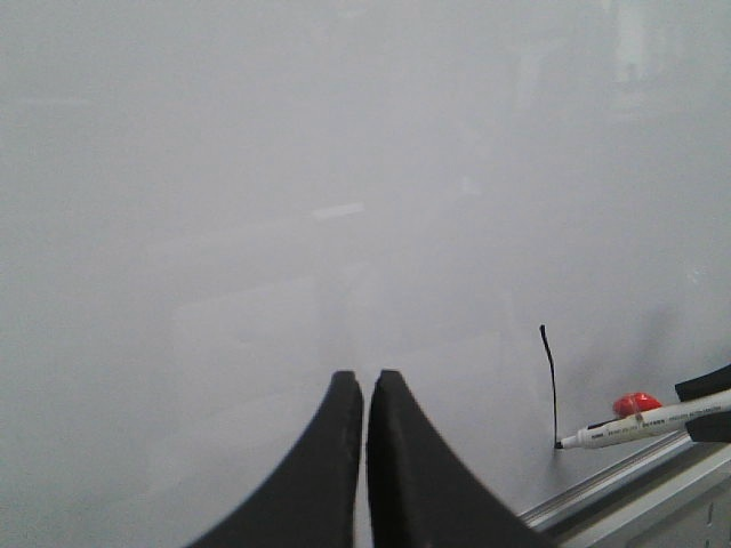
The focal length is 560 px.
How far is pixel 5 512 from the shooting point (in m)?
0.254

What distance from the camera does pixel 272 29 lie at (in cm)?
26.0

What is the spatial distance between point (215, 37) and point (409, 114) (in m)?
0.103

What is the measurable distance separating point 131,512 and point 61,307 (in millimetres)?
109

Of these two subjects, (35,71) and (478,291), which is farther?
(478,291)

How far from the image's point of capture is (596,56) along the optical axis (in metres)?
0.340

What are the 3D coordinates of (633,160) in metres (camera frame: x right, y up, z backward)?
(0.174, 0.059, -0.370)

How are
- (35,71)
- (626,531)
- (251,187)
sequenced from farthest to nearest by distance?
(626,531) → (251,187) → (35,71)

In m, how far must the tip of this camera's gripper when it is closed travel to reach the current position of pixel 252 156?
0.178

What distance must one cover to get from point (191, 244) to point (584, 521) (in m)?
0.353

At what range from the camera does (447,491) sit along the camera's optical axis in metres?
0.072

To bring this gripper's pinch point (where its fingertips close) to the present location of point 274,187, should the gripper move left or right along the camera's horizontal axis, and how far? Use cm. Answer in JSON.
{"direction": "left", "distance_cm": 4.4}

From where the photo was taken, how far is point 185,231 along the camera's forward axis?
261mm

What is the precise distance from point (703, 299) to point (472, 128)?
0.251 meters

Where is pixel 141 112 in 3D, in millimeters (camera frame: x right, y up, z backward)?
(-97, 60, -244)

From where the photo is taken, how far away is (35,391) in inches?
9.82

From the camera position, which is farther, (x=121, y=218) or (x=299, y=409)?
(x=299, y=409)

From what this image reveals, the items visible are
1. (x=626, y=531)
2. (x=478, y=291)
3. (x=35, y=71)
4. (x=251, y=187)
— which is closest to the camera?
(x=35, y=71)

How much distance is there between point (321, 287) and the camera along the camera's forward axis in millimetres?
294

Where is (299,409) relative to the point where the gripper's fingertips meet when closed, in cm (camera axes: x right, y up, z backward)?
(-3.5, -5.2, -18.7)

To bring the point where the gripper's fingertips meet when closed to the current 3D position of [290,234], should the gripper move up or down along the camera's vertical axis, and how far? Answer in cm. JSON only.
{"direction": "up", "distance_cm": 4.1}

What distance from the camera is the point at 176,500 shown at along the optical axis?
0.286 metres

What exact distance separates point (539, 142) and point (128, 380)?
256mm

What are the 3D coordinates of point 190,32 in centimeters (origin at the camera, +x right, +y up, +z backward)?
(-7.6, 9.5, -24.6)

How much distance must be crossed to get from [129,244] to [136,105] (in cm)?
6.1

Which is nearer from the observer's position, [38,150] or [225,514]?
[38,150]

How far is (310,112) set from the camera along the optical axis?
27.4 cm
